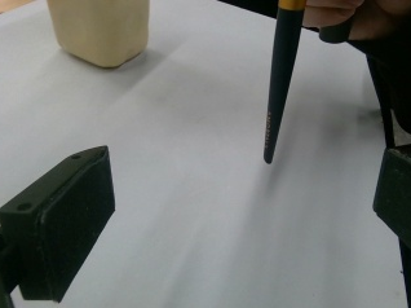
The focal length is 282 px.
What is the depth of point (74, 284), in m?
0.17
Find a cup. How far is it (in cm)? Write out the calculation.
Location: (100, 30)
Edge pixels: (56, 34), (147, 34)
Apparent size = 147 - 56 = 91 px
True size ≈ 9.7 cm
Distance from the camera = focal length × true size / apparent size = 282 × 9.7 / 91 = 30.1 cm
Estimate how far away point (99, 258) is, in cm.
18.5
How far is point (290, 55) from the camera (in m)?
0.15
